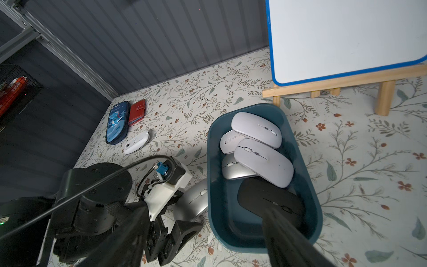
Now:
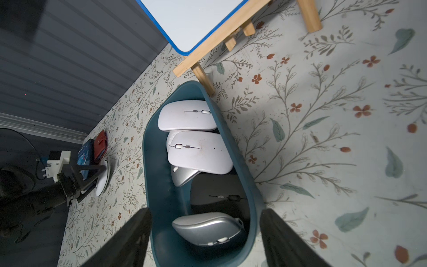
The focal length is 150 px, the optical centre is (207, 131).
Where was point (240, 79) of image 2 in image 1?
[305, 120]
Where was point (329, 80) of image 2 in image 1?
[383, 154]
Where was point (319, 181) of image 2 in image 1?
[359, 221]
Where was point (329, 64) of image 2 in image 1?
[386, 144]
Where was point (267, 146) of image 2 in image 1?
[318, 180]
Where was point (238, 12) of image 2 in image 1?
[339, 79]
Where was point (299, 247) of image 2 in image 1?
on the gripper
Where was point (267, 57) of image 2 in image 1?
[334, 114]
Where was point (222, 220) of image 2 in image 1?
hidden
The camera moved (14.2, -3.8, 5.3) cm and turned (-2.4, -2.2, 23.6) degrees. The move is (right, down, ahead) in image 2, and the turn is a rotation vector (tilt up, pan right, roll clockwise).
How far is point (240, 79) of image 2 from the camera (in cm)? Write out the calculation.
Match in image 1: (305, 120)
Lens distortion: small
Without the rotation = (305, 120) rotated by (2.4, 2.2, -23.6) degrees = (300, 73)
Disparity in x = 300 − 240 = 60 px
Pixels from centre = 300 − 207 = 93 px
Depth = (focal length × move right − pixels from centre × move ahead) / disparity = (150 × 14.2 − 93 × 5.3) / 60 = (2130 − 492.9) / 60 = 1637.1 / 60 = 27.3 cm
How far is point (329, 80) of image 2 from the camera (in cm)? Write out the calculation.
Match in image 1: (383, 154)
Lens distortion: small
Without the rotation = (383, 154) rotated by (2.4, 2.2, -23.6) degrees = (391, 72)
Disparity in x = 391 − 329 = 62 px
Pixels from centre = 391 − 207 = 184 px
Depth = (focal length × move right − pixels from centre × move ahead) / disparity = (150 × 14.2 − 184 × 5.3) / 62 = (2130 − 975.2) / 62 = 1154.8 / 62 = 18.6 cm
